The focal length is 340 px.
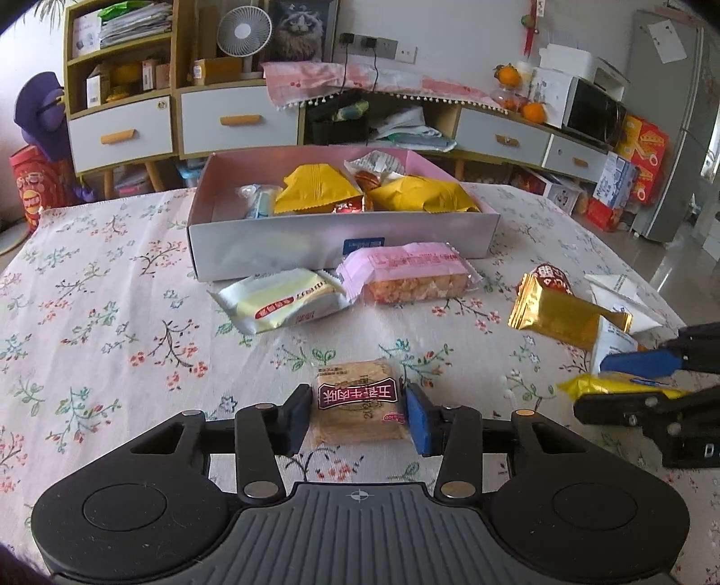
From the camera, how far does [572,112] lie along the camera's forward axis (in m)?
1.002

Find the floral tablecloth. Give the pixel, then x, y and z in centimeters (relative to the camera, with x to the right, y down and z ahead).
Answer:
(113, 324), at (-17.1, 0.9, 18.5)

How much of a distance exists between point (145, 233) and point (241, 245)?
145 millimetres

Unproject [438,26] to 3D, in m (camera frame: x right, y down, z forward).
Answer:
(0.309, -1.131, 0.953)

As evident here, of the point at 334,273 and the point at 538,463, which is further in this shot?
the point at 334,273

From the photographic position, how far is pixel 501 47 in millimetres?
1030

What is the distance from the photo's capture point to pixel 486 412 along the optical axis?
6.60 inches

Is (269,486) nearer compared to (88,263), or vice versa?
(269,486)

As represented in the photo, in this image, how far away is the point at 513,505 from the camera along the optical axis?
50 mm

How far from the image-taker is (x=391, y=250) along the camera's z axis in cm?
22.6

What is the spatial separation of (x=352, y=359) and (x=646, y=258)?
1.872 metres

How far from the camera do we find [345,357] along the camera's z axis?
191 millimetres

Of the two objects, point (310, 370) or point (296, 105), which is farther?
point (296, 105)

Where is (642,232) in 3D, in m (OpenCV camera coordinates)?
(1.632, -0.453, 1.398)

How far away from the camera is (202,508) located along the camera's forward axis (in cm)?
5.0

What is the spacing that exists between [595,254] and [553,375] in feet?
0.885

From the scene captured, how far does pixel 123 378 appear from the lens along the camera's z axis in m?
0.158

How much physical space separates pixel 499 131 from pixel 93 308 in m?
1.312
